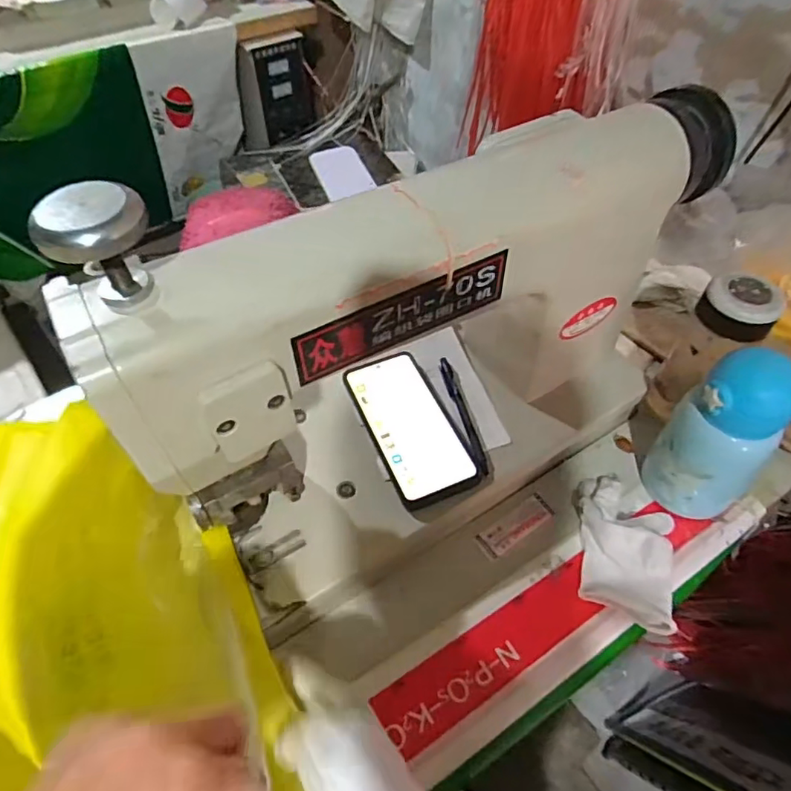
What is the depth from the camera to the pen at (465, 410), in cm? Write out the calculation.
Opposite edges: (443, 358), (488, 476)
Real span parallel to the image plane ≈ 12.5 cm
Apparent span = √((488 − 443)² + (476 − 358)²) = 126 px
Focal length ≈ 550 px
Depth = focal length × real span / apparent span = 550 × 12.5 / 126 = 54.6 cm
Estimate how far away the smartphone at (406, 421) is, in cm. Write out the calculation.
Opposite edges: (386, 356), (454, 495)
Real span parallel to the image plane ≈ 14.9 cm
Apparent span = √((454 − 386)² + (495 − 356)²) = 155 px
Depth = focal length × real span / apparent span = 550 × 14.9 / 155 = 52.9 cm
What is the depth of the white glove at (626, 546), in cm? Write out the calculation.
Opposite edges: (582, 482), (674, 633)
Real span parallel to the image plane ≈ 16.3 cm
Apparent span = √((674 − 582)² + (633 − 482)²) = 177 px
Depth = focal length × real span / apparent span = 550 × 16.3 / 177 = 50.6 cm
